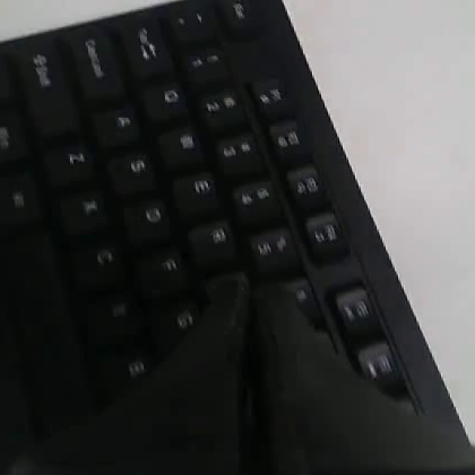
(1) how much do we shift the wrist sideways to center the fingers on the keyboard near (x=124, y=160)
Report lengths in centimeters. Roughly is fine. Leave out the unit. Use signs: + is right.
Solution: -4
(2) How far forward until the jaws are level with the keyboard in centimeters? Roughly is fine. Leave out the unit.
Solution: 9
